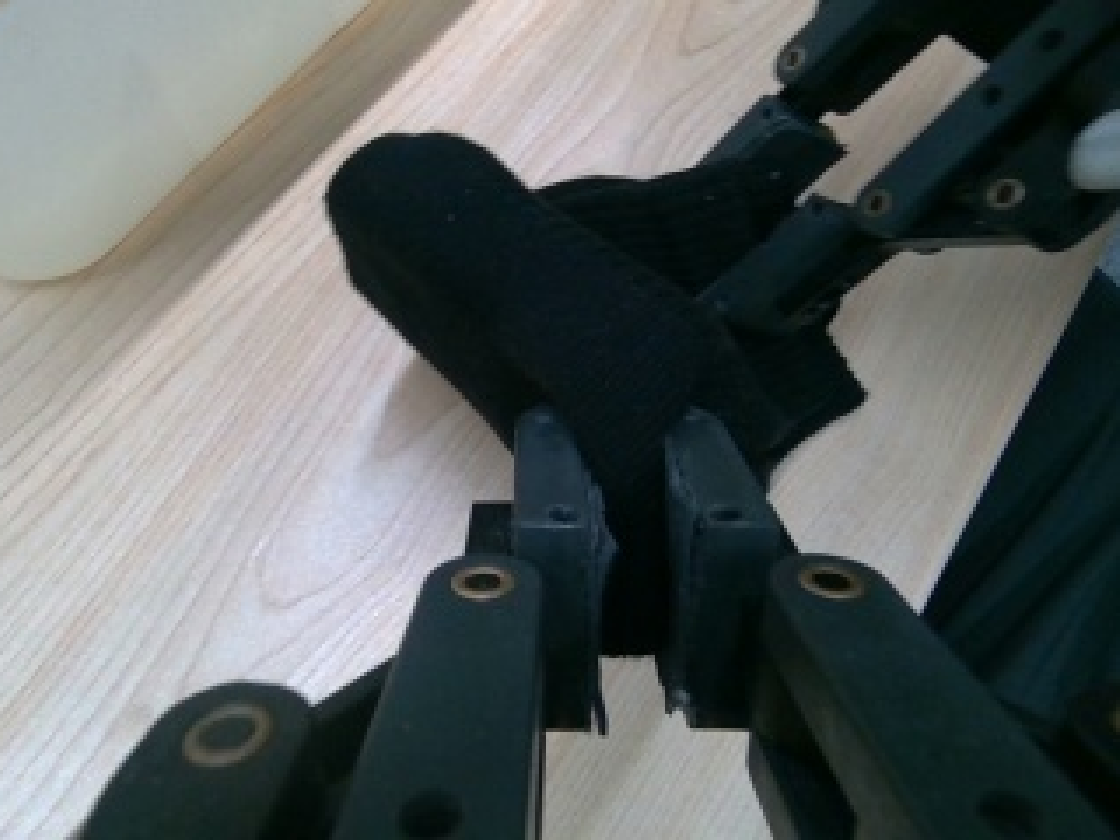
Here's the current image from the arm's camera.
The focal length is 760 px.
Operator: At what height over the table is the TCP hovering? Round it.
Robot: 7 cm
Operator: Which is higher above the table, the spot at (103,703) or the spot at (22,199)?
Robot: The spot at (22,199)
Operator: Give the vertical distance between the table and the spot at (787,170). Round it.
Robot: 4 cm
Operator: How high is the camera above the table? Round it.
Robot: 18 cm
